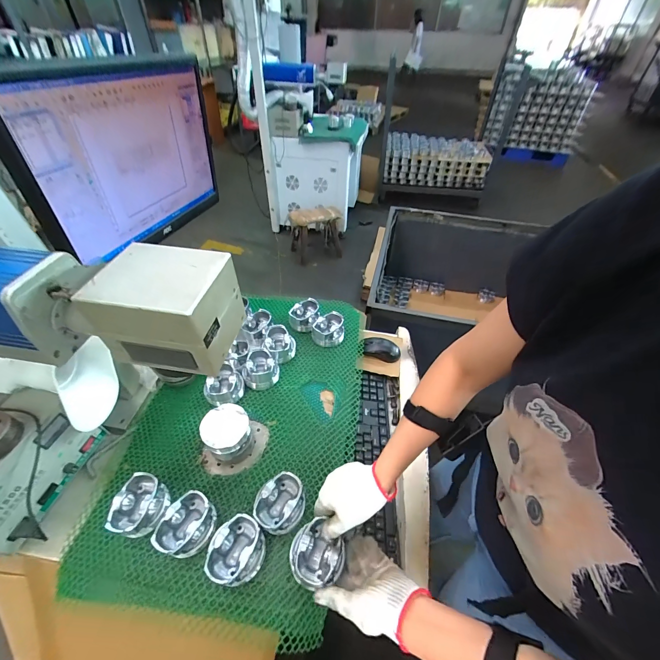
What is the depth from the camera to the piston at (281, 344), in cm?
74.4
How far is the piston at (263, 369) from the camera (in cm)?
68.3
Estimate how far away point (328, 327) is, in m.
0.75
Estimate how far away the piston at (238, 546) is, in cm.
46.5
